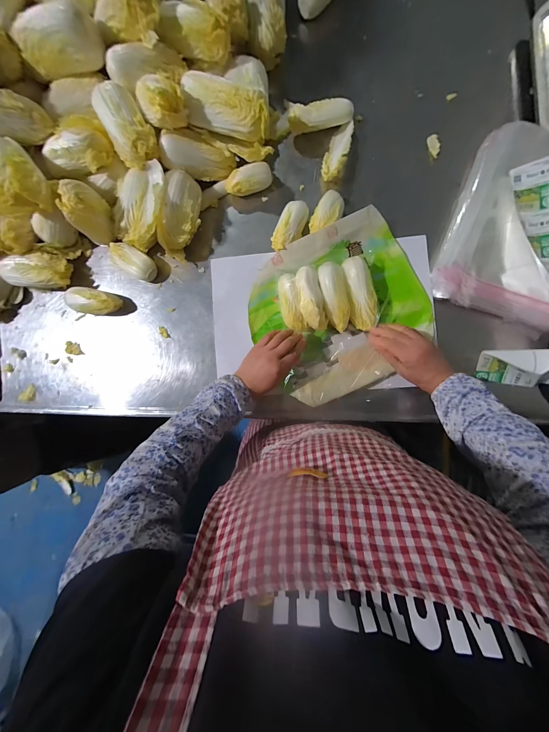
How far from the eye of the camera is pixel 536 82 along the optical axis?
1.550 feet

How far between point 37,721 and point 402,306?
0.604 metres

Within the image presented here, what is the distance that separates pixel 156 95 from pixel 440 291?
1.896 ft

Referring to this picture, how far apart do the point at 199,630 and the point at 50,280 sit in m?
0.658

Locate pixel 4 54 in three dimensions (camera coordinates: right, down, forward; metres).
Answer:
(-0.453, -0.522, 0.436)

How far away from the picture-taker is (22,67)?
1.515ft

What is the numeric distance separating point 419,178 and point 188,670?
734 mm

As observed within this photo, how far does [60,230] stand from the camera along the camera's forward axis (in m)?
0.528

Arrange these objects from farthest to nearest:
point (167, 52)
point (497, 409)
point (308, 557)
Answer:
point (167, 52)
point (497, 409)
point (308, 557)

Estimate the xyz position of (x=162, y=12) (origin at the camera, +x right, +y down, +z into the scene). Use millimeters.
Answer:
(-193, -606, 446)

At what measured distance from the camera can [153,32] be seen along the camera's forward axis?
0.428m

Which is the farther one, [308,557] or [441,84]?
[441,84]

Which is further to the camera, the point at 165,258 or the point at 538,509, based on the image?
the point at 165,258

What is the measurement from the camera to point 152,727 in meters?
0.122

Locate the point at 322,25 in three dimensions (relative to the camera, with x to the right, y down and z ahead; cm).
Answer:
(10.0, -71.4, 54.5)

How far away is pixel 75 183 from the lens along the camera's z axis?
1.504ft

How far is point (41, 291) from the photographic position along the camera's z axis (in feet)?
1.941

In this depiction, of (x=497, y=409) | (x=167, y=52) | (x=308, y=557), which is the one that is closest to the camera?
(x=308, y=557)

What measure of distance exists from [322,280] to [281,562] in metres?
0.421

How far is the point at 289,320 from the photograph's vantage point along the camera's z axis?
1.607 feet

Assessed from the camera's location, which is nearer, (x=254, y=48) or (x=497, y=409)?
(x=497, y=409)

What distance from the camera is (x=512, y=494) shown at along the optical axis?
1.019 ft

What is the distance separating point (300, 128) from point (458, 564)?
0.696m
